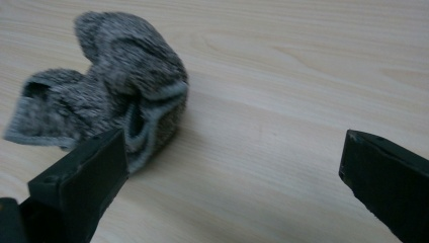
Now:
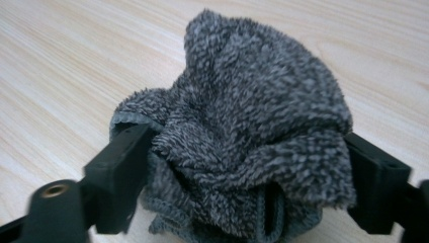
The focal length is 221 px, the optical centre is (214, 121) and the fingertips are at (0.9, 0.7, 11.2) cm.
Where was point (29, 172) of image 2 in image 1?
out of view
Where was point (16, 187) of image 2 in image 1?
out of view
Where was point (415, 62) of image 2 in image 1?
[271, 34]
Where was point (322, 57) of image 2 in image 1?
[206, 43]
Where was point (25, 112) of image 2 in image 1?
out of view
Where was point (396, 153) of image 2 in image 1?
[254, 93]
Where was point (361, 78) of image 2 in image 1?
[233, 51]
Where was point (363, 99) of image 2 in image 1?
[234, 64]
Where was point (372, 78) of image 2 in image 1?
[241, 50]
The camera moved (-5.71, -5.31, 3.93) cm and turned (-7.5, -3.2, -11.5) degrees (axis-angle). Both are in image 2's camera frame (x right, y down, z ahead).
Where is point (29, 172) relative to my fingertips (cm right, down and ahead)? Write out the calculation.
In image 1: out of view, so can't triangulate
Depth by eye ≈ 12.9 cm
Right of the camera = (x - centre x) × depth / focal length = (29 - 214) × 12.9 / 221 = -10.8 cm
Down from the camera = (y - centre y) × depth / focal length = (172 - 121) × 12.9 / 221 = 3.0 cm
Offset = (right, down, depth) - fingertips = (-10.8, 3.0, 12.9) - (0.9, 0.7, 11.2) = (-11.7, 2.3, 1.7) cm
Between the fingers? no
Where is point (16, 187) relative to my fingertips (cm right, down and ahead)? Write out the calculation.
In image 1: out of view, so can't triangulate
Depth by eye ≈ 12.5 cm
Right of the camera = (x - centre x) × depth / focal length = (16 - 214) × 12.5 / 221 = -11.2 cm
Down from the camera = (y - centre y) × depth / focal length = (187 - 121) × 12.5 / 221 = 3.7 cm
Offset = (right, down, depth) - fingertips = (-11.2, 3.7, 12.5) - (0.9, 0.7, 11.2) = (-12.1, 3.0, 1.3) cm
Between the fingers? no
